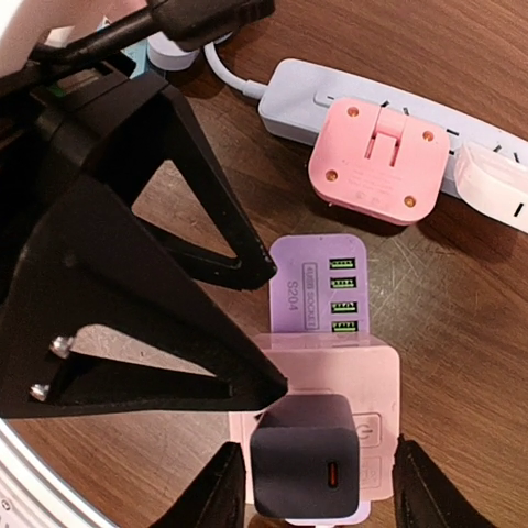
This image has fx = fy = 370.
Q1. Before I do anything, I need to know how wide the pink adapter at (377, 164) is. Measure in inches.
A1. 2.5 inches

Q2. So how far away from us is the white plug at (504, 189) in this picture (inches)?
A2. 5.5 inches

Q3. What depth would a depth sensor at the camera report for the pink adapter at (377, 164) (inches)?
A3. 6.9 inches

